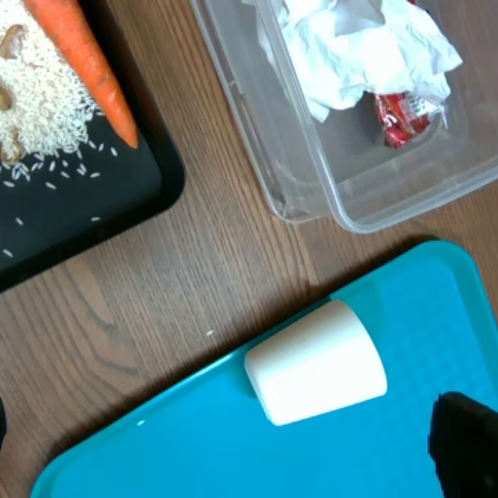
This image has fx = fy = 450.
If the wrist rolled 180 degrees so the camera is upside down, would the white cup show up to the right or left of the carrot?

left

With the camera held level facing north, which way from centre lies the carrot, east or west?

west

In a y-up frame laid over the photo, is the y component of the offset vector from the carrot toward the white cup negative or positive?

negative

Which answer, right or left, is the mistaken side of the gripper where the white cup sits in the camera view?

left

